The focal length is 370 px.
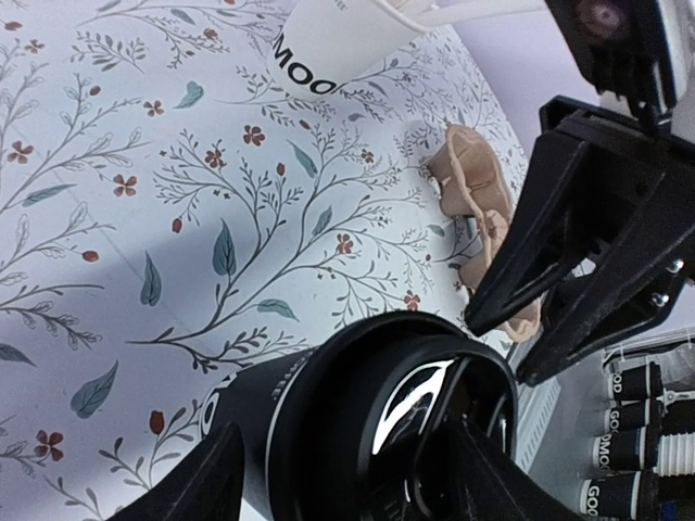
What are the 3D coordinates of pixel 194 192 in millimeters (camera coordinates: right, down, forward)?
(-83, -35, 194)

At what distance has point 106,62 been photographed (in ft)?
0.566

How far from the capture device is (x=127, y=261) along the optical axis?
0.525 feet

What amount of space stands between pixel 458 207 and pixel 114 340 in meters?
0.287

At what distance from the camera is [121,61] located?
17.9 centimetres

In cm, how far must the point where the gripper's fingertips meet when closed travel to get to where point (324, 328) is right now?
13.1

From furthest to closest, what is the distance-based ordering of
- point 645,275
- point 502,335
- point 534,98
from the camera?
point 534,98 → point 502,335 → point 645,275

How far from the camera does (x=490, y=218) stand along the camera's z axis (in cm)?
32.1

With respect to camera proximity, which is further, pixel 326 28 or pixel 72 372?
pixel 326 28

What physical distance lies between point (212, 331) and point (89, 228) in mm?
82

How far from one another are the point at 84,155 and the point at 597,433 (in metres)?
0.818

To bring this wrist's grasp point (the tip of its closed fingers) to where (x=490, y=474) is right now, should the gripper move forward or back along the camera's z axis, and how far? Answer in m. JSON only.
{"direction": "back", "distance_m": 0.029}

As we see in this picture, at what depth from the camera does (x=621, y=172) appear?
0.342 ft

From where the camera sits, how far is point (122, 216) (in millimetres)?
163

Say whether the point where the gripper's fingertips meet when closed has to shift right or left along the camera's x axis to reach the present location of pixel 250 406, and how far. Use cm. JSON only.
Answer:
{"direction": "left", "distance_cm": 3.1}

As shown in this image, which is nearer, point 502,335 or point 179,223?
point 179,223

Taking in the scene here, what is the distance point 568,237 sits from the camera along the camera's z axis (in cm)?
13.4

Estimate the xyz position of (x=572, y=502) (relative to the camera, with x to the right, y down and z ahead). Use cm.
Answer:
(35.4, 38.3, 41.0)

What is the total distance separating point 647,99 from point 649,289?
2.80 inches

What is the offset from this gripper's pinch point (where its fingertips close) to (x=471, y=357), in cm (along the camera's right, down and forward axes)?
(3.5, -2.3, 0.2)

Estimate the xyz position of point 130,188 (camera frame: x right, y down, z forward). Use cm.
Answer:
(-11.2, -3.5, 17.0)

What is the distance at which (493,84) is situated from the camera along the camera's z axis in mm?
636

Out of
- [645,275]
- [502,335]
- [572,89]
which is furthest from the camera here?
[572,89]

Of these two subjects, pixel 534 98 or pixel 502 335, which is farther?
pixel 534 98

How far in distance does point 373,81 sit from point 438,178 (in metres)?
0.117

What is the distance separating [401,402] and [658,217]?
0.304ft

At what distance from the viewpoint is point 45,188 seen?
0.139 metres
